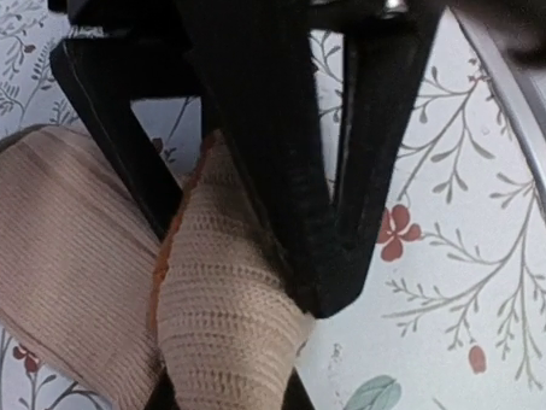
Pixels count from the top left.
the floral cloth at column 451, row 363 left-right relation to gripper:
Right.
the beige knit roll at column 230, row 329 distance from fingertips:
3 cm.
